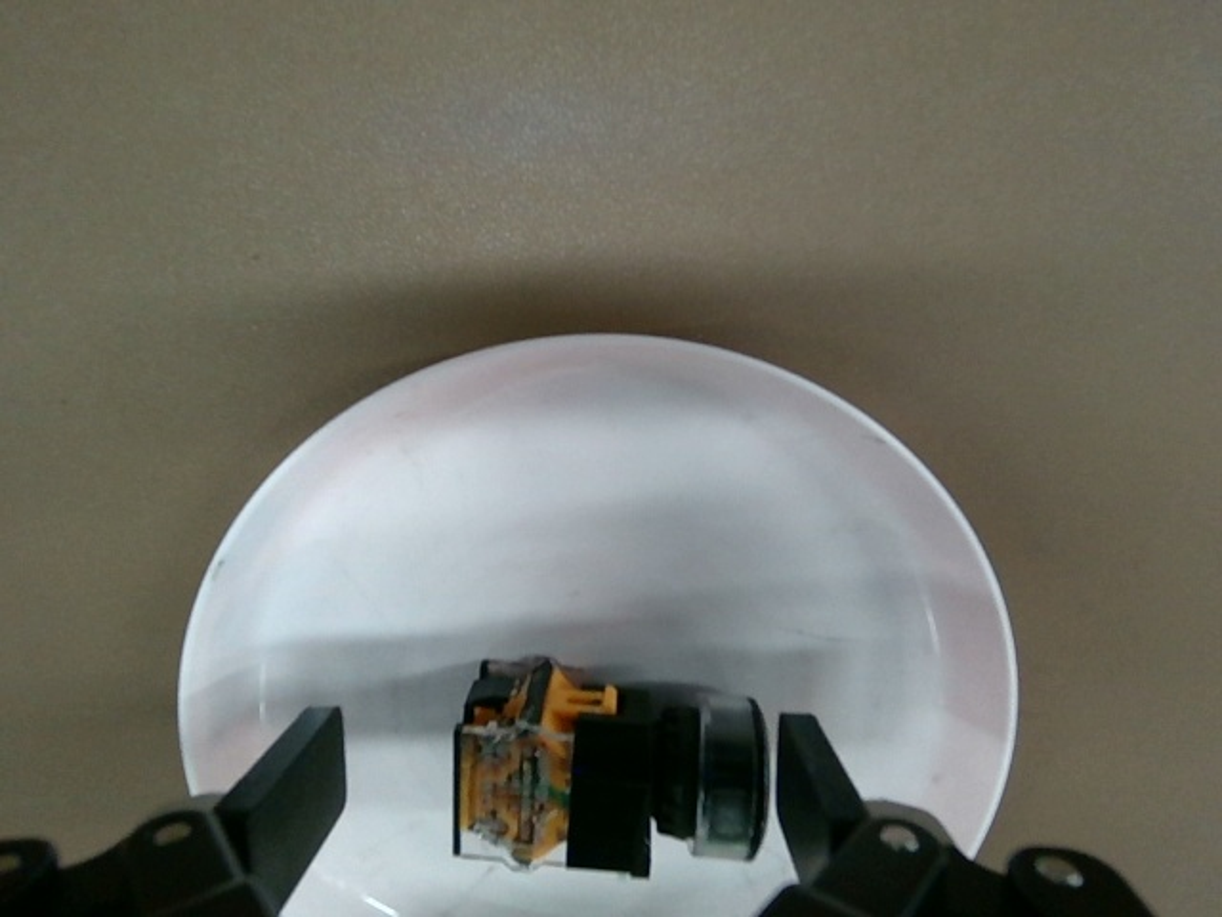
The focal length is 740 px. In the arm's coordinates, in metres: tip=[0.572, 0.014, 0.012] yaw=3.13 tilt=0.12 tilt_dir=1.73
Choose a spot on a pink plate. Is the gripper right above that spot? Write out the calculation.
Pink plate: pixel (573, 497)
Where the gripper would land: (566, 730)
Error right in the picture ~ 0.002 m
Error up in the picture ~ 0.050 m
Picture right, in the arm's axes = (cos(yaw), sin(yaw)) = (cos(3.13), sin(3.13)) = (-1.000, 0.012)
Picture up, in the arm's axes = (-sin(yaw), cos(yaw)) = (-0.012, -1.000)
Move = error right * picture right + error up * picture up = 0.002 * (-1.000, 0.012) + 0.050 * (-0.012, -1.000) = (-0.003, -0.050) m
Goal = tip + move = (0.572, 0.014) + (-0.003, -0.050) = (0.569, -0.036) m
Length of the move = sqrt((-0.003)**2 + (-0.050)**2) = 0.050 m
Lined up (within 0.02 m)? 0.050 >= 0.02, so no
